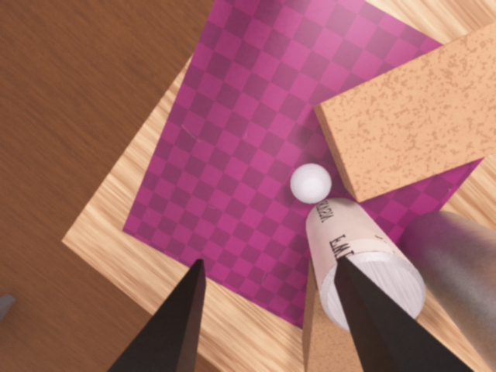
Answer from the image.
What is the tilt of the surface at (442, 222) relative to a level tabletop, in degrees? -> Around 87°
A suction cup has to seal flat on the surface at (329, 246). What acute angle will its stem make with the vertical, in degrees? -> Around 90°
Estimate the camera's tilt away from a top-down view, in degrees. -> Around 17°
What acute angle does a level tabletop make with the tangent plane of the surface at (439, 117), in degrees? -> Around 0°
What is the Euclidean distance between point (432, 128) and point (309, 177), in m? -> Around 0.102 meters
